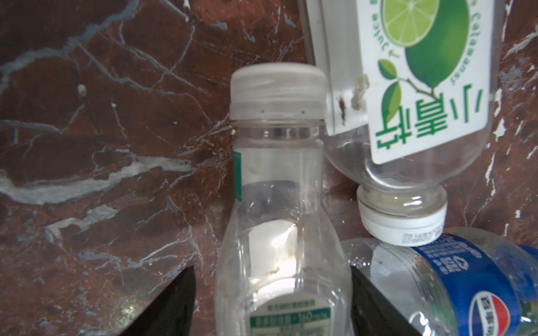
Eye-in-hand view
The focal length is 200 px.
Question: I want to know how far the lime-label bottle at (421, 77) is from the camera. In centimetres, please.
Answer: 7.4

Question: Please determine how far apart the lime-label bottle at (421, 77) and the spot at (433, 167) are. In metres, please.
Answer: 0.035

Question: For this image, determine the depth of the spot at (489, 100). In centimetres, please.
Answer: 8.0

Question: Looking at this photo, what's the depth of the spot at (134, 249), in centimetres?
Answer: 11.7

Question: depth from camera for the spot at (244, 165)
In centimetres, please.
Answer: 7.7

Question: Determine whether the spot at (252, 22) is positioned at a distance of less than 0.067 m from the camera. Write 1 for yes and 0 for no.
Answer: 0

